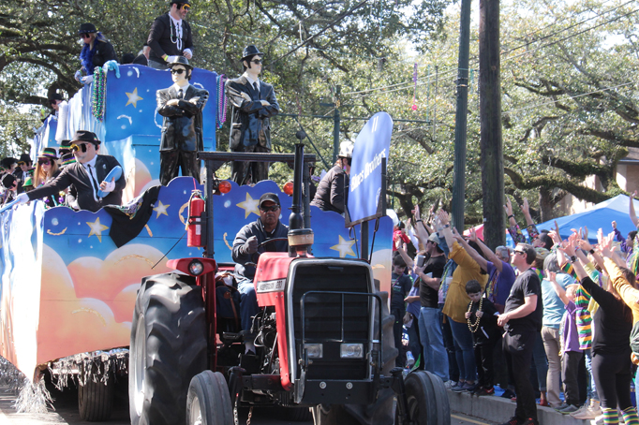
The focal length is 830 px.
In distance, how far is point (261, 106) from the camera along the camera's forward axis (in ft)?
33.4

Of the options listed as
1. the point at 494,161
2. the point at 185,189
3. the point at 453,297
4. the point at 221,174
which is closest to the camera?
the point at 185,189

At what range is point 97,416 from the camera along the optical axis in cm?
834

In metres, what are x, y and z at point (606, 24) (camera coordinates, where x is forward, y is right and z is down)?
(30.85, 10.66, -6.98)

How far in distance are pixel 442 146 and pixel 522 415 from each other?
2422 cm

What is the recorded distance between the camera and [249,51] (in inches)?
399

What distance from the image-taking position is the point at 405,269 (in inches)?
468

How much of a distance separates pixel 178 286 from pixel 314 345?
1.60 meters

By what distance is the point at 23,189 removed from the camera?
13.1 m

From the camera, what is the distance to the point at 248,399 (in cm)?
633

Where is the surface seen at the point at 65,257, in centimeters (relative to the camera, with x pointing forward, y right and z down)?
(778, -241, 43)

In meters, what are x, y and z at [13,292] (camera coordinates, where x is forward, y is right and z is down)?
(9.58, -3.57, 0.94)

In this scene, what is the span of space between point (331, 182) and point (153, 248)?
2.33m

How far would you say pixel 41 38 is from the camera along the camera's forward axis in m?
17.5

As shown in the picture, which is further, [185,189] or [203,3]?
[203,3]

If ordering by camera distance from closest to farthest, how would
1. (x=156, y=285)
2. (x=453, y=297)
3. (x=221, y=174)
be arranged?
1. (x=156, y=285)
2. (x=453, y=297)
3. (x=221, y=174)

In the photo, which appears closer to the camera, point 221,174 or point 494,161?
point 494,161

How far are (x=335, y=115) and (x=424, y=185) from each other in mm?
12639

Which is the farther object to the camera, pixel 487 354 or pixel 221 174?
pixel 221 174

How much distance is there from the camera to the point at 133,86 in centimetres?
1038

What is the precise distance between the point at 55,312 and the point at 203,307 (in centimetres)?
202

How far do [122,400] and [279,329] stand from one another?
4.27 meters

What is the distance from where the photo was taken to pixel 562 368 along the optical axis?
8.77 m
